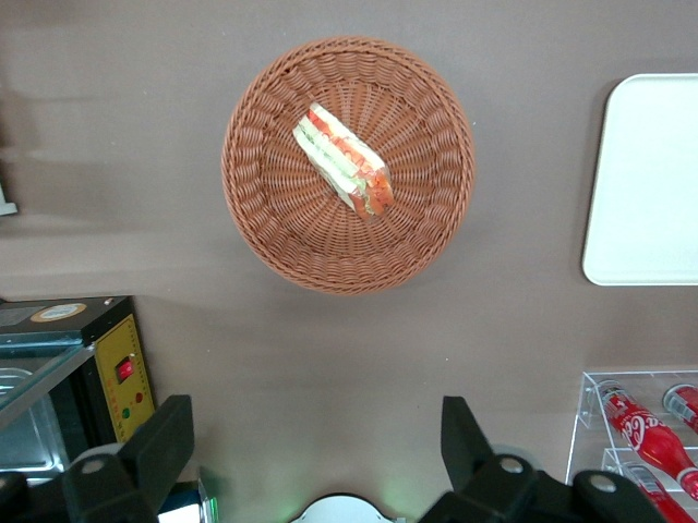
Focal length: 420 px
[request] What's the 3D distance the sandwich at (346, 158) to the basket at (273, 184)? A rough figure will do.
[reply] 141 mm
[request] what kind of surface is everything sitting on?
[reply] a plain grey surface
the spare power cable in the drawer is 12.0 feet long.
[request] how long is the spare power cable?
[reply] 12.0 feet
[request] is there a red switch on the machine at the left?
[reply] yes, there is
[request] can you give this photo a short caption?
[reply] wrapped food in a round woven basket, seen from above
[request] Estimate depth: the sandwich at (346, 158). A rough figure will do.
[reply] 432 mm
